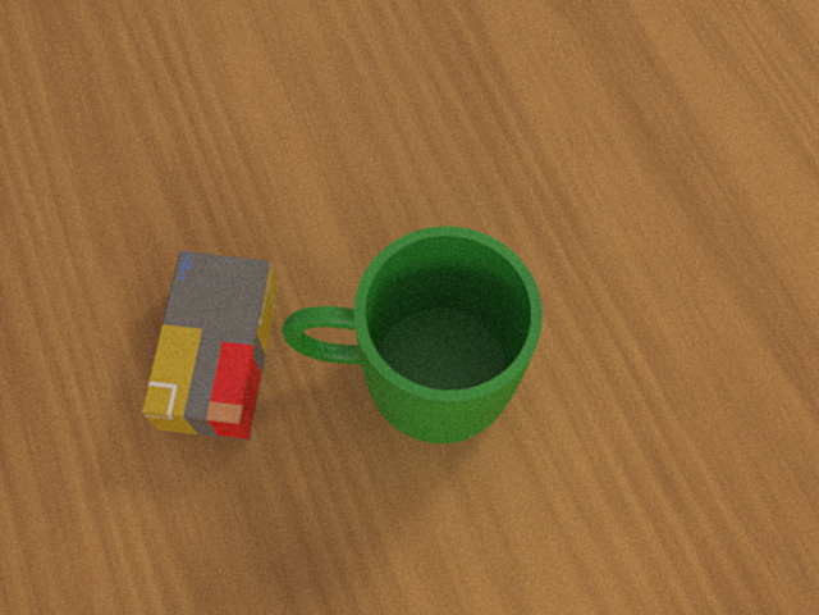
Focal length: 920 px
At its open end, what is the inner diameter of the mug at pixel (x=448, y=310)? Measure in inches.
2.9
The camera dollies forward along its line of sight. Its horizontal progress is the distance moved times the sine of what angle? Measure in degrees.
22
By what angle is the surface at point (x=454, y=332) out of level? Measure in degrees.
0
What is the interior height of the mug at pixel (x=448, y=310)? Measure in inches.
3.2
